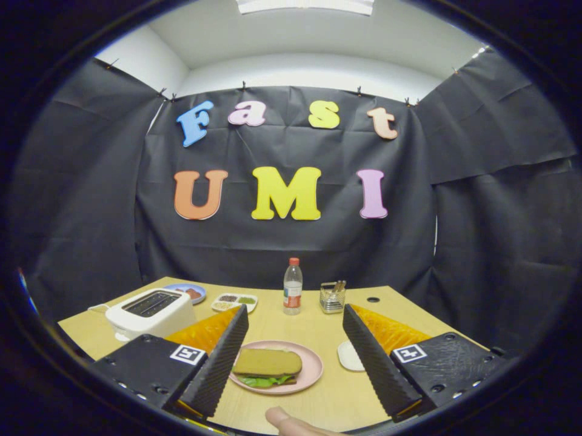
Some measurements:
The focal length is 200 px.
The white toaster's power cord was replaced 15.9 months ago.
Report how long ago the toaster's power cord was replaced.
The toaster's power cord was replaced 15.9 months ago.

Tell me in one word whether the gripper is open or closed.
Open

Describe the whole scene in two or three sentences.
A wooden table holds a white toaster, a bottle with a red cap, a small wire basket, some dishes and a sandwich on a pink plate, with two gripper jaws reaching in from either side. Black cloth covers the walls behind it, and large colourful letters spelling "Fast UMI" hang on the back wall. Part of a person's hand shows at the bottom edge.

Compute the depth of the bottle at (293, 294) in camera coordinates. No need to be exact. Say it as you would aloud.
Twenty-three inches.

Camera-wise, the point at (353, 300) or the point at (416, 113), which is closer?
The point at (353, 300).

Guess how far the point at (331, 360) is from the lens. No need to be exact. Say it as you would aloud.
Thirteen inches.

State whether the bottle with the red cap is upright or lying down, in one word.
Upright

